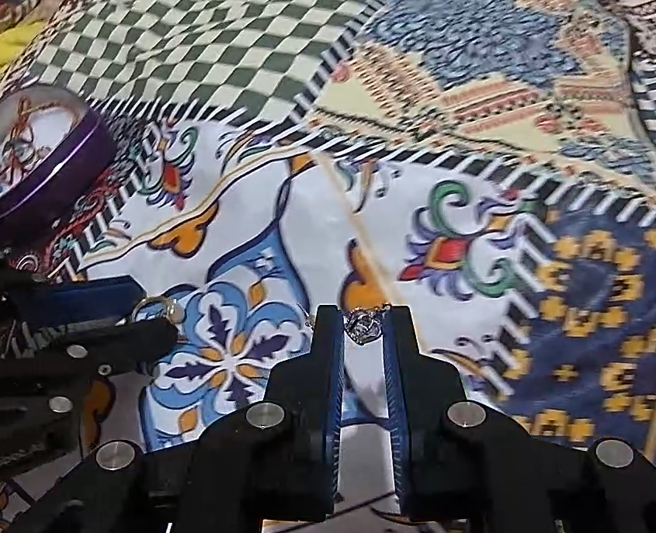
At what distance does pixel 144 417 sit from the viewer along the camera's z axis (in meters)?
0.178

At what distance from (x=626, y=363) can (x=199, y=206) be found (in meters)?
0.189

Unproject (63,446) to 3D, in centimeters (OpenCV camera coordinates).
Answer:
(-8.0, 5.7, 12.3)

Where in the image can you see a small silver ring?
(364, 326)

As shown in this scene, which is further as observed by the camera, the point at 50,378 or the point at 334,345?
the point at 50,378

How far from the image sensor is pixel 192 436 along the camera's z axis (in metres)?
0.173

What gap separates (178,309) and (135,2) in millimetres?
248

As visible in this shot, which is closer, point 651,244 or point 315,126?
point 651,244

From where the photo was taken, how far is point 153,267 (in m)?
0.211

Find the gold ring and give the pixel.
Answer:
(158, 309)

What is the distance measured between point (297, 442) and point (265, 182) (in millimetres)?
136

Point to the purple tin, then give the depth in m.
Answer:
(60,188), 0.230 m

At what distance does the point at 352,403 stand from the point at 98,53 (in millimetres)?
284

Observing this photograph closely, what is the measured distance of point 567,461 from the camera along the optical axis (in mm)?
70

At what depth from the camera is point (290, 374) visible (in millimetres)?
95

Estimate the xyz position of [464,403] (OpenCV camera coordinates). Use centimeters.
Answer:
(2.5, 2.6, 8.4)

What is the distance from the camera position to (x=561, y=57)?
9.59 inches

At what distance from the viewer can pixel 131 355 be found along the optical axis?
0.175 meters

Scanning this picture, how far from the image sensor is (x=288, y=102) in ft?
0.719

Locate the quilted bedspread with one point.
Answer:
(525,41)

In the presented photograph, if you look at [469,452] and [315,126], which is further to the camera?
[315,126]
